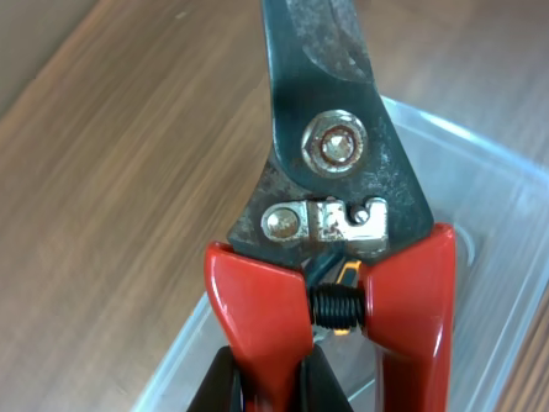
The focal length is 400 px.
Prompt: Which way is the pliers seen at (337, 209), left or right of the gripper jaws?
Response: right

